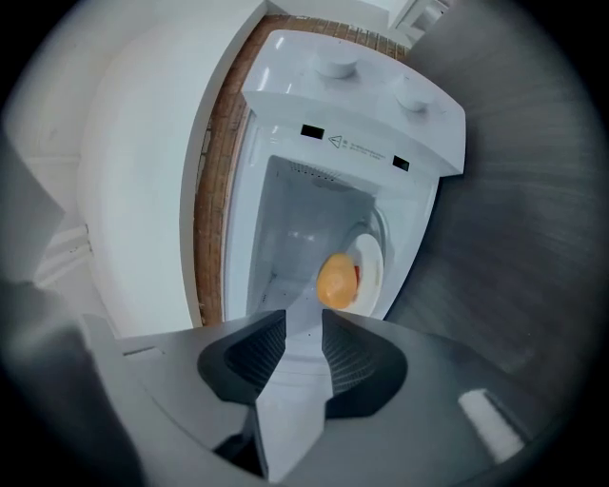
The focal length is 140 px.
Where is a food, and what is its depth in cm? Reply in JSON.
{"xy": [335, 279], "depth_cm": 21.1}
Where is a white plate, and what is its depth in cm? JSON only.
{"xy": [370, 269], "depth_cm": 19.9}
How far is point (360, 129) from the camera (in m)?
0.121
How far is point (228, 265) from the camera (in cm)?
16.2
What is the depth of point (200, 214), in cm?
62.6
